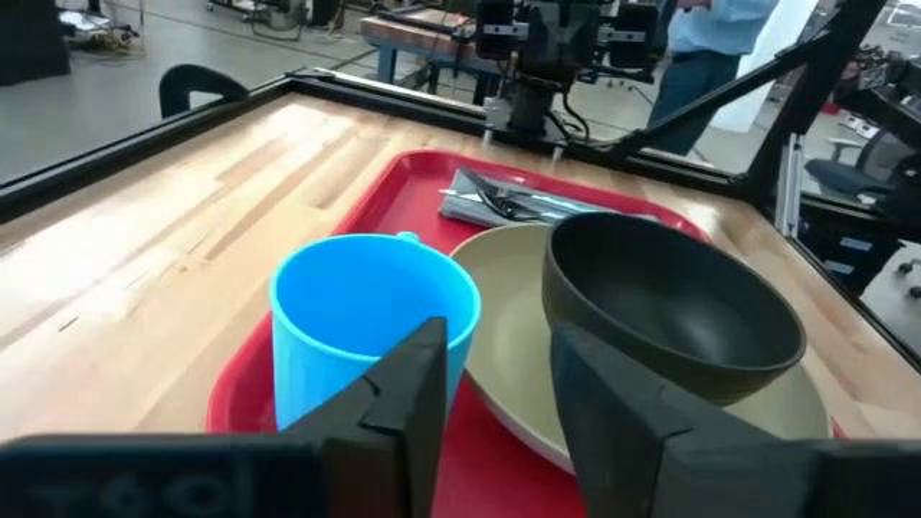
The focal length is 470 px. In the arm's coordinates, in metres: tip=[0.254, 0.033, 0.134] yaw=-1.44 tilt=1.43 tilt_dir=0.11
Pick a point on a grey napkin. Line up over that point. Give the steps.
Grey napkin: pixel (462, 206)
Going straight down, the gripper lands: below the picture
Error right in the picture ≈ 0.005 m
Error up in the picture ≈ 0.352 m
Picture right, in the arm's axes = (cos(yaw), sin(yaw)) = (cos(-1.44), sin(-1.44)) = (0.130, -0.991)
Picture up, in the arm's axes = (-sin(yaw), cos(yaw)) = (0.991, 0.130)
Move = error right · picture right + error up · picture up = 0.005 · (0.130, -0.991) + 0.352 · (0.991, 0.130) = (0.349, 0.041) m
Target = tip + move = (0.254, 0.033) + (0.349, 0.041) = (0.603, 0.074) m
Length of the move = √(0.349² + 0.041²) = 0.351 m
Lined up already (within 0.02 m)? 0.351 ≥ 0.02, so no
